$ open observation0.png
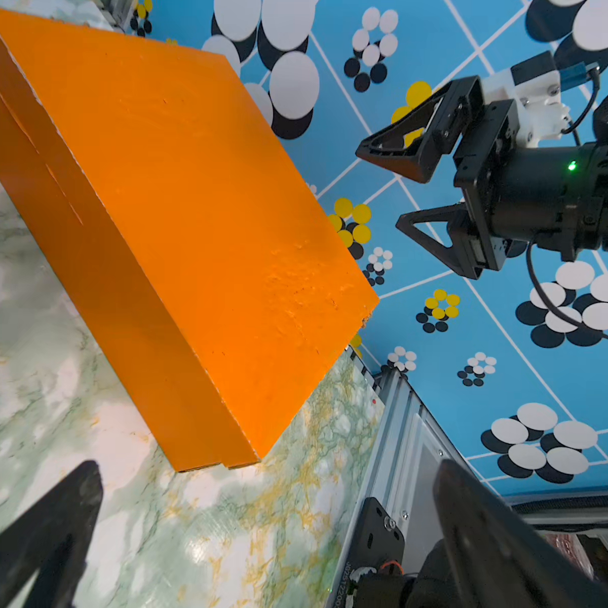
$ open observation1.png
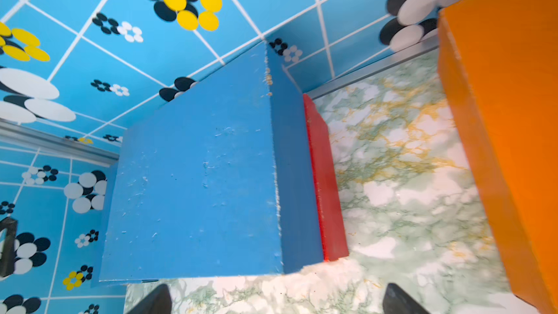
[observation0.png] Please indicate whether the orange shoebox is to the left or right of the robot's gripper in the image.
Left

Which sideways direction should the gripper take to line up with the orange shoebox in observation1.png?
Right

